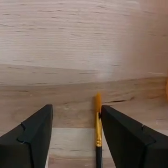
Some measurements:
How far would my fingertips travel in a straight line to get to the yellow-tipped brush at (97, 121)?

20 millimetres.

